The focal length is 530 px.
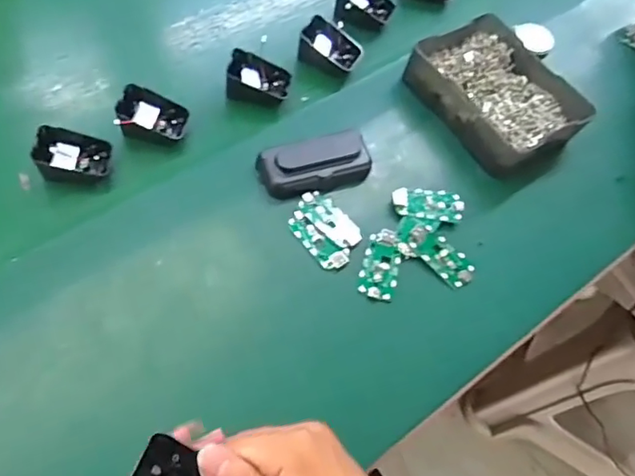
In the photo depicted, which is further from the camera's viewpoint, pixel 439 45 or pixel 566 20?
pixel 566 20

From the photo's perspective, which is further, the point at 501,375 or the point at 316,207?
the point at 501,375

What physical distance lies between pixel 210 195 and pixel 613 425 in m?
1.140

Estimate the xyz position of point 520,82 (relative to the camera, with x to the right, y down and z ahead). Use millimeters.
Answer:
(214, -169, 606)

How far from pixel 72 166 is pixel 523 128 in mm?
441

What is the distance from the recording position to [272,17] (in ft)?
2.083

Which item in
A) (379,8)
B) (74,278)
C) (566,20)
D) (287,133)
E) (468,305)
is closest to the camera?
(74,278)

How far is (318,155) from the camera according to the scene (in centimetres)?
50.4

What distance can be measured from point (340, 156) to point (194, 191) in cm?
14.2

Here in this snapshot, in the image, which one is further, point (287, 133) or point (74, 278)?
point (287, 133)

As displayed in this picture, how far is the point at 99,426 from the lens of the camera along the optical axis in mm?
396

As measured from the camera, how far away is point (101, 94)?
537 mm

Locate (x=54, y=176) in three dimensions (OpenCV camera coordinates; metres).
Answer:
(-0.242, -0.057, 0.457)

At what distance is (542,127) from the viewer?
564 millimetres

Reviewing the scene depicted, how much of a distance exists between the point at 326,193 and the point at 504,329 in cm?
19.6

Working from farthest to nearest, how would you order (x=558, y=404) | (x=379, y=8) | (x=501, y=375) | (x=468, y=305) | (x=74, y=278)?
(x=501, y=375), (x=558, y=404), (x=379, y=8), (x=468, y=305), (x=74, y=278)

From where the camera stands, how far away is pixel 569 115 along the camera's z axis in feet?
1.946

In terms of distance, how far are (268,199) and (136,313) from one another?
0.524 ft

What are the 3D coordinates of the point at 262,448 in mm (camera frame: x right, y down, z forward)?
(-32, 115, 295)

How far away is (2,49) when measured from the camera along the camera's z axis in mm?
656

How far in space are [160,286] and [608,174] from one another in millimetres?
465

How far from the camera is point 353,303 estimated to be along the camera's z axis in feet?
1.535

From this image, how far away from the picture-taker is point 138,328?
0.424m
